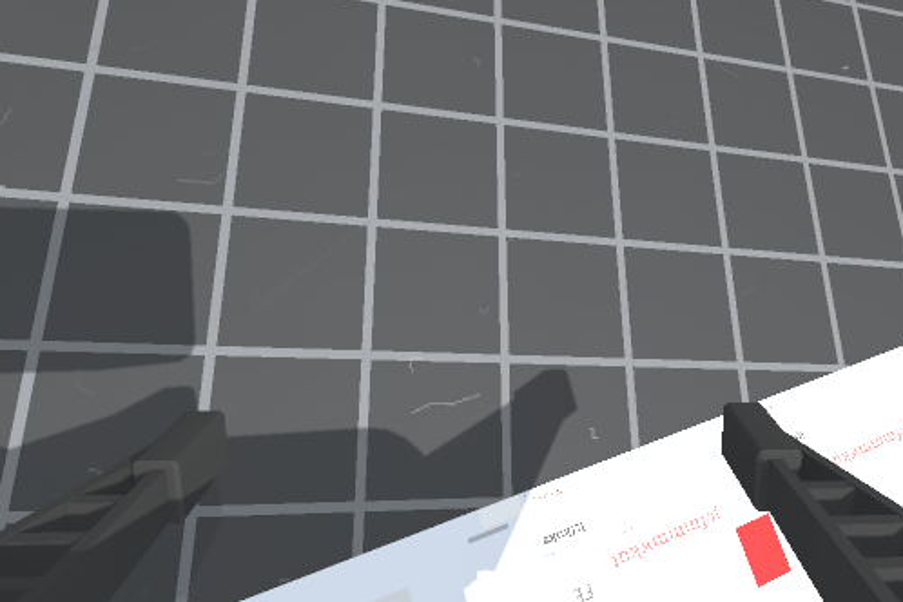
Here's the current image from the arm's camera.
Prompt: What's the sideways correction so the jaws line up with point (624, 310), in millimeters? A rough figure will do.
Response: 32 millimetres to the right

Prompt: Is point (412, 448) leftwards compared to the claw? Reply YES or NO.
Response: YES

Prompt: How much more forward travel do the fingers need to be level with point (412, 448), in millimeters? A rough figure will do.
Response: 31 millimetres

